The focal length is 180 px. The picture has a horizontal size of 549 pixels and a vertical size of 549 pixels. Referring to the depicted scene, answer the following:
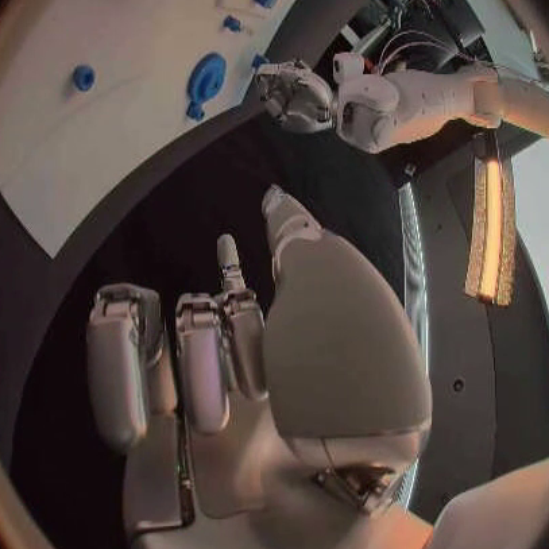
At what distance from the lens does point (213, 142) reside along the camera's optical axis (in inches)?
15.78

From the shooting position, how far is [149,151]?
19.3 cm

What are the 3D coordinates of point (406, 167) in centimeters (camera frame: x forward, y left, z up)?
(215.4, -200.6, 130.8)

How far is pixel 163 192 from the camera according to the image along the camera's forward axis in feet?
0.990

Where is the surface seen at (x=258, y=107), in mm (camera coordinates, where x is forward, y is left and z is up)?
(455, 49, 399)

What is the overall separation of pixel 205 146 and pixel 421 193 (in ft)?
8.864

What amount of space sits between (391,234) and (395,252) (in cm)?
16.8

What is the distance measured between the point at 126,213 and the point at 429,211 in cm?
262.5

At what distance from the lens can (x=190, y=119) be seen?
227 millimetres

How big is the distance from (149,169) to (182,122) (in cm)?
8.3

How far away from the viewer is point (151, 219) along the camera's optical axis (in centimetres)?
28.3

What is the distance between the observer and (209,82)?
6.93 inches

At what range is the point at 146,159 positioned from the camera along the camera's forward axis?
0.707 feet

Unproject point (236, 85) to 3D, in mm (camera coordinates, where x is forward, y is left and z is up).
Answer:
(262, 70, 278)

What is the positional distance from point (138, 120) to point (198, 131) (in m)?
0.187

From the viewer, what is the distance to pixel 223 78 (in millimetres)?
190

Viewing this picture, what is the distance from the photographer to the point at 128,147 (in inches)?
5.99

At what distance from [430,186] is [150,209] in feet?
9.529
